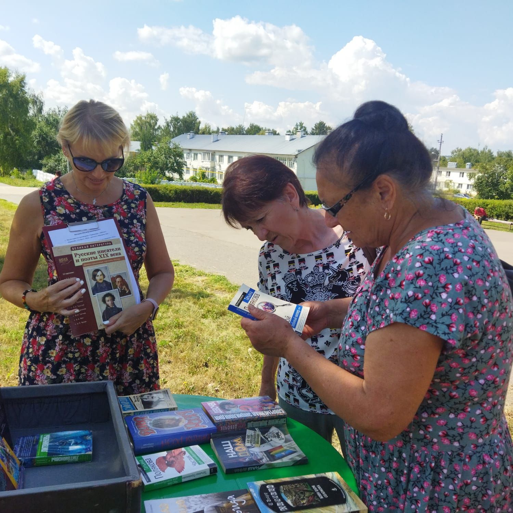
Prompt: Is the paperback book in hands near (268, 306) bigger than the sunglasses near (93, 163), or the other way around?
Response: The paperback book in hands

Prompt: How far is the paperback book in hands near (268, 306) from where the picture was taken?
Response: 167 cm

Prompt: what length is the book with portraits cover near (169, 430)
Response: 19 cm

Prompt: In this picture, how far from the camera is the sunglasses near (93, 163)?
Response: 186 cm

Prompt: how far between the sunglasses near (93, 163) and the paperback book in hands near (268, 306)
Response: 63 cm

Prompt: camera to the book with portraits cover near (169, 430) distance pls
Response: 153 cm

